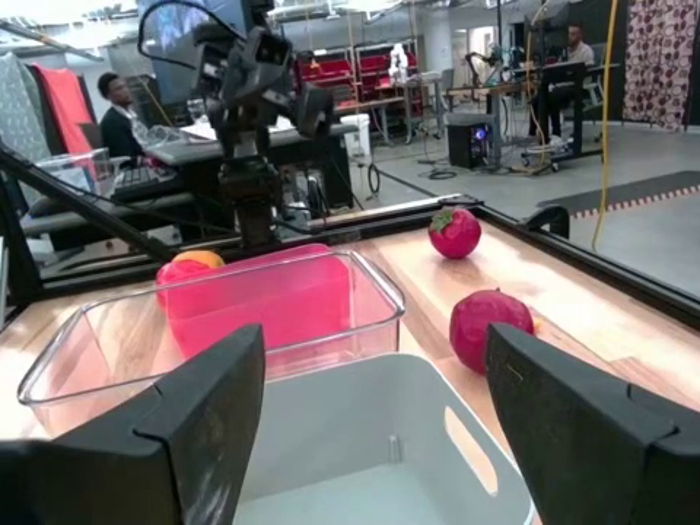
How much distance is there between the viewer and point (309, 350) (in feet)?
0.940

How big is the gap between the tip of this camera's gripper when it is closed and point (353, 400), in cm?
19.5

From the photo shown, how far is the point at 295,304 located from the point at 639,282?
0.343m

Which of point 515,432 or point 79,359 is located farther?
point 79,359

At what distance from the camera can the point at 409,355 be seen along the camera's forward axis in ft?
0.944

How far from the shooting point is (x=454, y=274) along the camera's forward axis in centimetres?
59.7

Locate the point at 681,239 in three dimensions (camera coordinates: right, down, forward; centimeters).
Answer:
(198.9, -13.5, 290.4)

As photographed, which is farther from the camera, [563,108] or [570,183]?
[563,108]

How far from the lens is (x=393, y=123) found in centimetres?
519.7

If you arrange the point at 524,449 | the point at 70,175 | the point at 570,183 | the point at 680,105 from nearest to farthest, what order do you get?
1. the point at 524,449
2. the point at 70,175
3. the point at 570,183
4. the point at 680,105

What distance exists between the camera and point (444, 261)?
64.3 centimetres

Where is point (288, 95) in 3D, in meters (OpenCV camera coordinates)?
(-0.076, -0.201, 0.570)

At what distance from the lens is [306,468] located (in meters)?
0.298

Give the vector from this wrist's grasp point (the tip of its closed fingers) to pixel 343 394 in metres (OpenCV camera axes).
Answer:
(-0.010, 0.061, 0.181)

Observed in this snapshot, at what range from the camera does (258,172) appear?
0.681 metres

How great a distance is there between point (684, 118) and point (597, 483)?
6429 millimetres

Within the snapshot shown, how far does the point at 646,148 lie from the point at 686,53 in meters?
1.016

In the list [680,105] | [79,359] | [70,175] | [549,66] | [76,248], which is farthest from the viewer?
[680,105]

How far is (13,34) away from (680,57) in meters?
6.230

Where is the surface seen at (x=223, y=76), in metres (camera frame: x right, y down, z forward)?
(-0.142, -0.209, 0.526)

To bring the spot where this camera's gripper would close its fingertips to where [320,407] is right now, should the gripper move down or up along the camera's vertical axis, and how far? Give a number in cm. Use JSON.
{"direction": "down", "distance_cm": 6.9}

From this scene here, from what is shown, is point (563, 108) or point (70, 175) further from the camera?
point (563, 108)

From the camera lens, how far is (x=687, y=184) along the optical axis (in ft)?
12.229

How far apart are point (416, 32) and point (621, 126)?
3014 mm

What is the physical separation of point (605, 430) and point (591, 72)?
207.51 inches

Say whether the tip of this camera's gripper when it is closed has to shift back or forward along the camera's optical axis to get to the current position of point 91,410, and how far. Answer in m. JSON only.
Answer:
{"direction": "forward", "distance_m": 0.146}

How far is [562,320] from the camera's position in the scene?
0.462m
